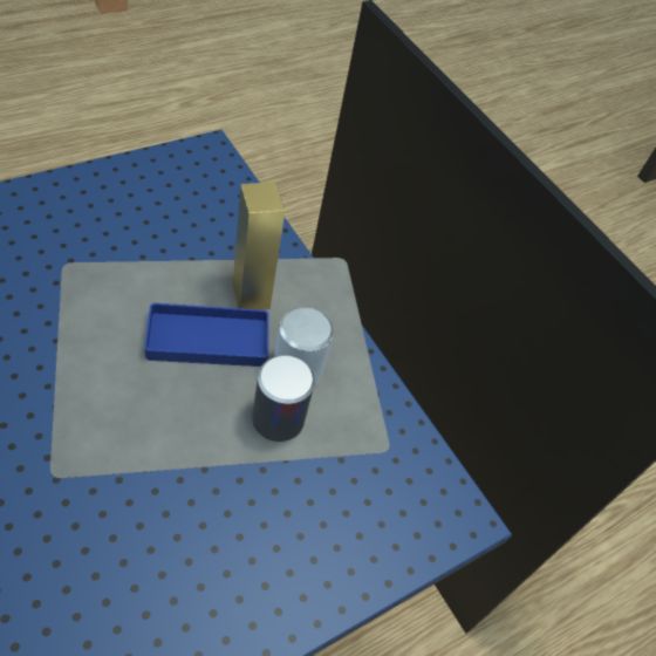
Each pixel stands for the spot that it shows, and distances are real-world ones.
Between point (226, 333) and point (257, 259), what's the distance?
5 inches
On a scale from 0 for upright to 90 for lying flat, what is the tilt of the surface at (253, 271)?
0 degrees
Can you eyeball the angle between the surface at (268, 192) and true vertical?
90 degrees
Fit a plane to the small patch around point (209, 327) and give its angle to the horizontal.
0 degrees
